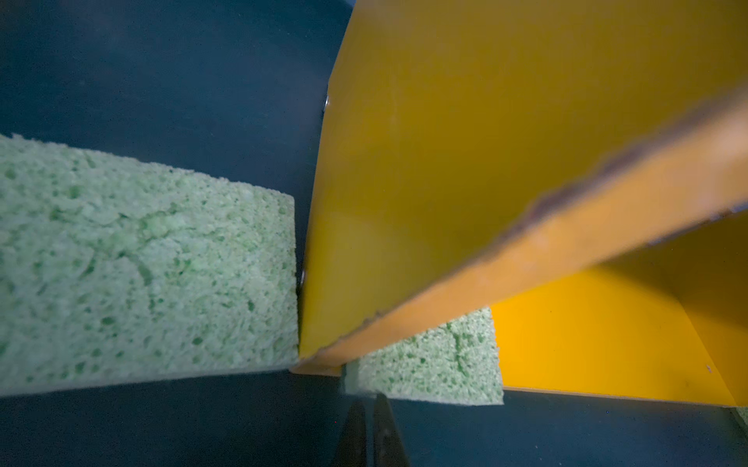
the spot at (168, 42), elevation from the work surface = 0.0 centimetres.
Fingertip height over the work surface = 2.1 centimetres.
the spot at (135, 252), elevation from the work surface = 2.2 centimetres.
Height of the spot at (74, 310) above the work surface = 2.1 centimetres.
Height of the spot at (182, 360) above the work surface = 2.0 centimetres.
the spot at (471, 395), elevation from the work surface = 3.1 centimetres.
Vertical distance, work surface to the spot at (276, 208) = 2.1 centimetres.
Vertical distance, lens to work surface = 11.7 centimetres.
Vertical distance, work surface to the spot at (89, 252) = 2.2 centimetres.
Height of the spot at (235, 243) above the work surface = 2.1 centimetres.
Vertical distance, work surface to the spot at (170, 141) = 0.0 centimetres.
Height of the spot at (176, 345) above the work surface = 2.0 centimetres.
